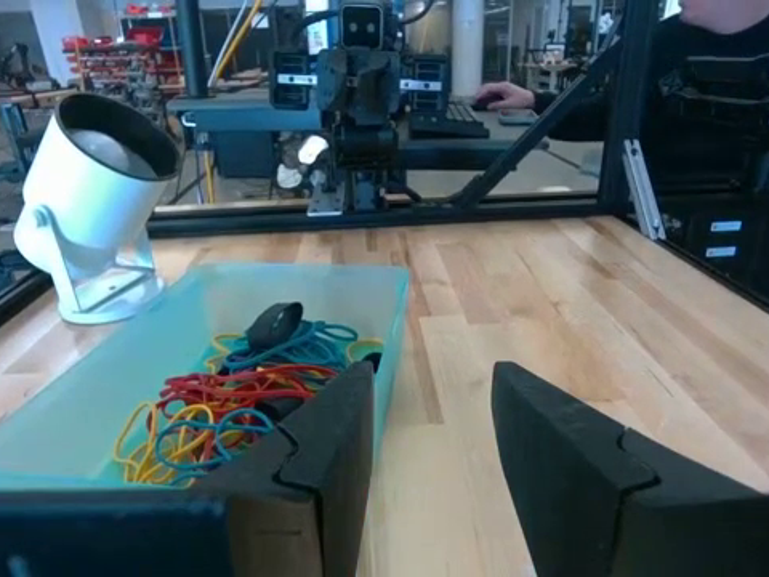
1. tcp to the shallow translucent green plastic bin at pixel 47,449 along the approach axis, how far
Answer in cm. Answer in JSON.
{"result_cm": 12.0}
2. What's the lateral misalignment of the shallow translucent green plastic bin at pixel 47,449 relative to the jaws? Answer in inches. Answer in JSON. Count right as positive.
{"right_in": -7.2}
